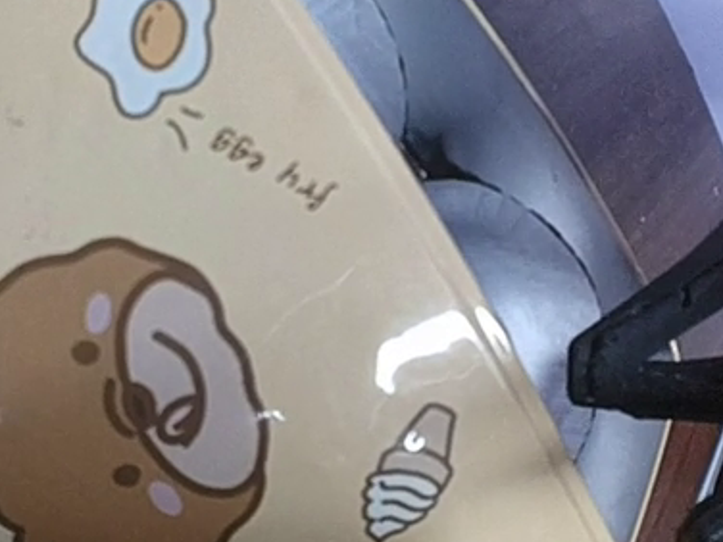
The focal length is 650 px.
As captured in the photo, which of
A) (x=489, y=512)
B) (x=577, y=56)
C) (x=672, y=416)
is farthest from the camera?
(x=577, y=56)

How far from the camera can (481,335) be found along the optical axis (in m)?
0.100

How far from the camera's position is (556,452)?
0.107 meters

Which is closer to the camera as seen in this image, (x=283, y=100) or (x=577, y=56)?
(x=283, y=100)

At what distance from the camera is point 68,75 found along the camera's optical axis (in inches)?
2.95

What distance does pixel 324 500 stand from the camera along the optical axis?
9.4cm

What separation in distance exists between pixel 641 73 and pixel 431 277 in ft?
1.087

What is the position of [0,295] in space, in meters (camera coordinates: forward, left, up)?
(0.075, 0.046, -0.002)

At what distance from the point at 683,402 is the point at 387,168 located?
0.087 meters

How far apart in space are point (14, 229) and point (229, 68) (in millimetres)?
35

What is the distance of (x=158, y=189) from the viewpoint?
0.081 m

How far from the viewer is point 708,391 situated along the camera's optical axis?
0.128 m

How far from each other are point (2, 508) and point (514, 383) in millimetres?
81

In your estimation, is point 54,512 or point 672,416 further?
point 672,416

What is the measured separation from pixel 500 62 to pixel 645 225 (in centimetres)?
12.4

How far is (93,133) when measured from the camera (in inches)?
3.03

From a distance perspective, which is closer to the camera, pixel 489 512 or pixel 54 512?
pixel 54 512

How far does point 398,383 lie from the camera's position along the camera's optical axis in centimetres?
9.5

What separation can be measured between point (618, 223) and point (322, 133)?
237mm

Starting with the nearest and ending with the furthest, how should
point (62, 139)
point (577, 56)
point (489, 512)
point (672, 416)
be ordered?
1. point (62, 139)
2. point (489, 512)
3. point (672, 416)
4. point (577, 56)

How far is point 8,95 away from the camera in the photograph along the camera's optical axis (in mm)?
72

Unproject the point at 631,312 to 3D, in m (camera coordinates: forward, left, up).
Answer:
(0.118, -0.052, -0.007)

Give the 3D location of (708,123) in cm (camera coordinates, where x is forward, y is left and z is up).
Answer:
(43.6, -26.2, 11.5)
